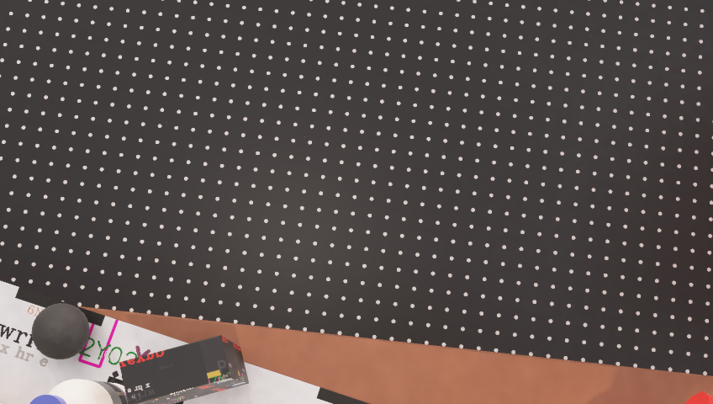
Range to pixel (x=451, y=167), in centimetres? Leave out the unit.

203.8

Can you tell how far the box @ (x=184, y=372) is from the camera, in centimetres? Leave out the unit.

86.6

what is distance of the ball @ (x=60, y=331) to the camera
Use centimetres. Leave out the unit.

99.3

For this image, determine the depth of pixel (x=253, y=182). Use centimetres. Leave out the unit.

202.6

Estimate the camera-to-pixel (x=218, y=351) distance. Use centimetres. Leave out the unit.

87.0

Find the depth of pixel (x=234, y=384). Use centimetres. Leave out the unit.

97.6

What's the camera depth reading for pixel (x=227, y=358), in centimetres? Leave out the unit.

87.9

